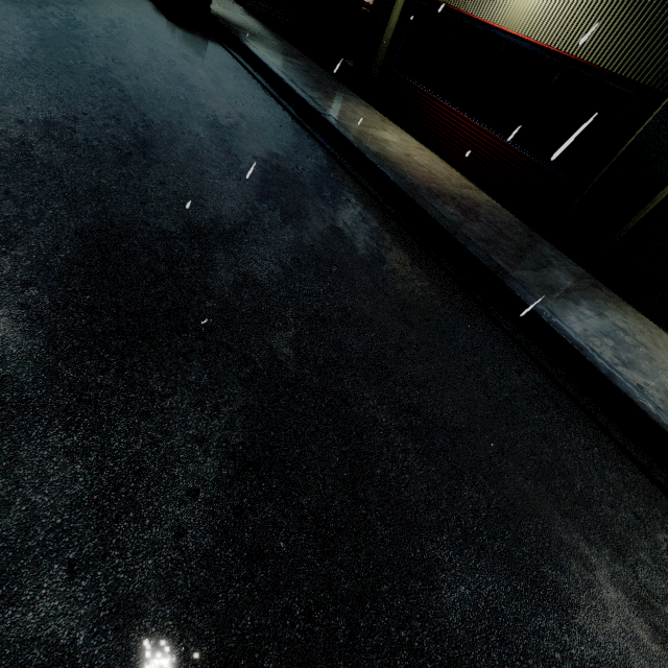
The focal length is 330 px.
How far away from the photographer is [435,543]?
2018 mm

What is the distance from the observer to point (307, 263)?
3541 millimetres

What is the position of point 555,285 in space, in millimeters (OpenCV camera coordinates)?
(3279, -717, 4938)

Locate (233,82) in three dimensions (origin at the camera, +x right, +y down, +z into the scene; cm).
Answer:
(-215, -535, 712)

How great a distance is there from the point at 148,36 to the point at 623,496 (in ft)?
36.6

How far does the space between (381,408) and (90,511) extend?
6.00 feet

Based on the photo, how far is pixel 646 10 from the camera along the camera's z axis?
5273 mm

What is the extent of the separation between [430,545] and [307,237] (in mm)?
3183

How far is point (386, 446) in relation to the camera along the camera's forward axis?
2.36 meters

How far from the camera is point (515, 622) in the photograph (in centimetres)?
187

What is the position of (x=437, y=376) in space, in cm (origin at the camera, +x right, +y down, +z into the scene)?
(95, 39, 305)

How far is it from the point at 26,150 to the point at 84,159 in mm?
439

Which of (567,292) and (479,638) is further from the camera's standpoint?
(567,292)

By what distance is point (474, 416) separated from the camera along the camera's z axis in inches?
113

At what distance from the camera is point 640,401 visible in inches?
136

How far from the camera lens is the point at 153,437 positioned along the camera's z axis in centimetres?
186

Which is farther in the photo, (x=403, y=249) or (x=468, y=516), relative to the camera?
(x=403, y=249)

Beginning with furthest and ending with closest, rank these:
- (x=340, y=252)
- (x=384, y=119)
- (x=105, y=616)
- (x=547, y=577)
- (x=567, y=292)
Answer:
(x=384, y=119) > (x=567, y=292) > (x=340, y=252) > (x=547, y=577) > (x=105, y=616)

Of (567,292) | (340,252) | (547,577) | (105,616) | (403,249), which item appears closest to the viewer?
(105,616)

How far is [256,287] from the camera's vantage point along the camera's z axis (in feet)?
9.85

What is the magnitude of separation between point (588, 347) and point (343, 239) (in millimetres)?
3139

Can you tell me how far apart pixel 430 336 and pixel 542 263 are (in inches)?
130

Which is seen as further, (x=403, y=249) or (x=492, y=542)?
(x=403, y=249)
